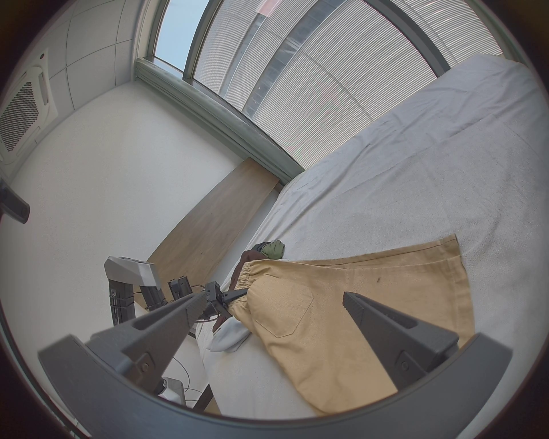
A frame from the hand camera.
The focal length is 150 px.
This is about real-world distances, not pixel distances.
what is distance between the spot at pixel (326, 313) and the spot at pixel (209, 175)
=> around 130.9cm
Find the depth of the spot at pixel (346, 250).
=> around 32.0cm
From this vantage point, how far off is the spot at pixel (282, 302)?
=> around 27.4cm
